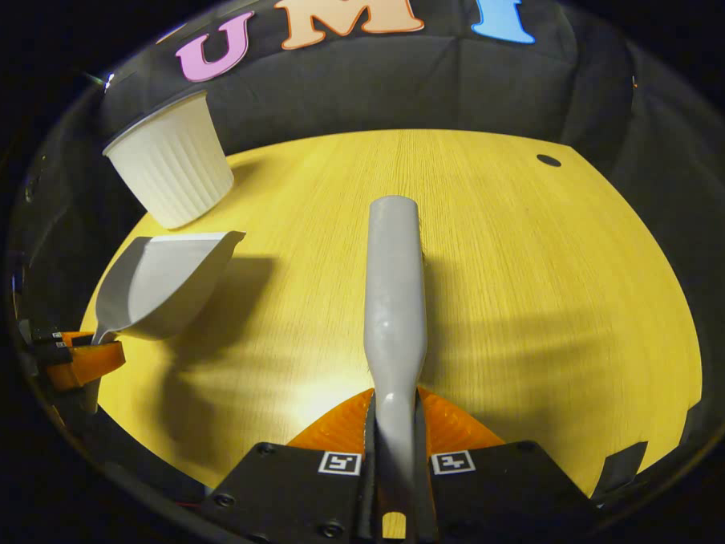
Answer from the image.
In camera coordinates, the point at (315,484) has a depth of 53 mm.
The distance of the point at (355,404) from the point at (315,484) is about 66 mm.
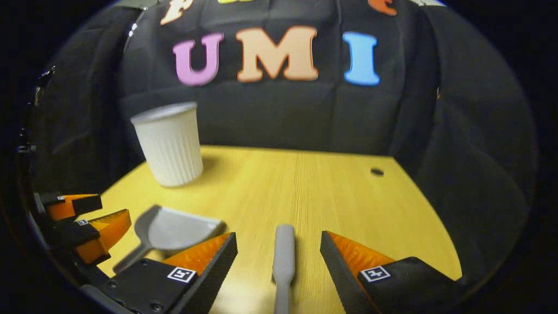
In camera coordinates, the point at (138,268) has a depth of 53 mm.
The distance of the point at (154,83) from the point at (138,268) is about 808 mm.
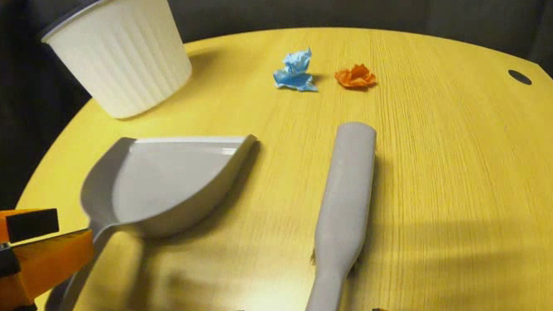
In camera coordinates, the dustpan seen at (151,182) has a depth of 293 mm.
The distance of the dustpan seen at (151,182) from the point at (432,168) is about 300 mm.
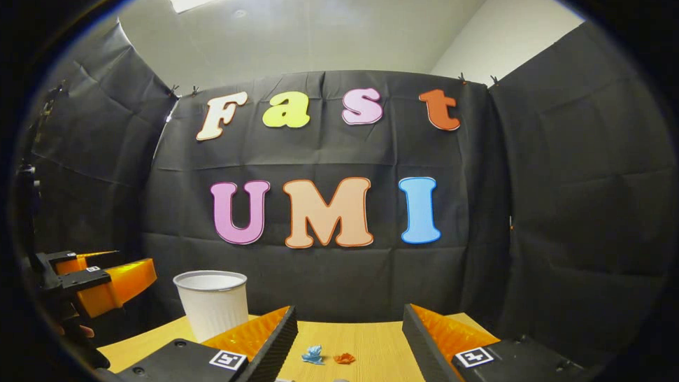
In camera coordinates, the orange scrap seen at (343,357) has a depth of 392 mm.
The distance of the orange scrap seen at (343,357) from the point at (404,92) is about 1017 mm.
